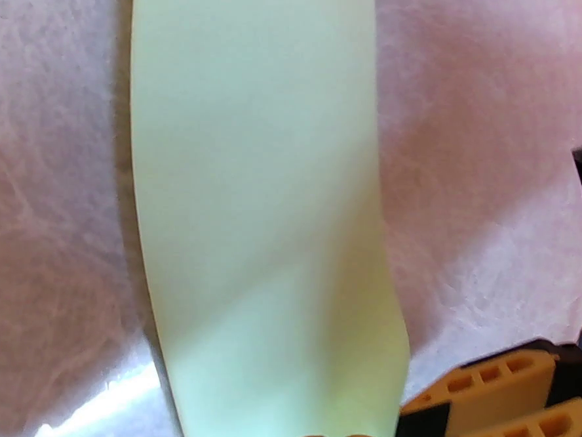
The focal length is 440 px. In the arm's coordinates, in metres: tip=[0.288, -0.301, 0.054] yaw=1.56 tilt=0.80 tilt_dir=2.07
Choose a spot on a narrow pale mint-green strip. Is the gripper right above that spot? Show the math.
Narrow pale mint-green strip: at (253, 150)
Going straight down, the gripper lands at: (197, 365)
Error right in the image ~ 0.021 m
Error up in the image ~ 0.063 m
Image right, in the arm's axes = (cos(yaw), sin(yaw)) = (cos(1.56), sin(1.56)) = (0.011, 1.000)
Image up, in the arm's axes = (-sin(yaw), cos(yaw)) = (-1.000, 0.011)
Move = error right * image right + error up * image up = 0.021 * (0.011, 1.000) + 0.063 * (-1.000, 0.011) = (-0.063, 0.022) m
Goal = tip + move = (0.288, -0.301) + (-0.063, 0.022) = (0.225, -0.279) m
Length of the move = sqrt((-0.063)**2 + 0.022**2) = 0.067 m
Lined up (within 0.02 m)? 0.067 >= 0.02, so no
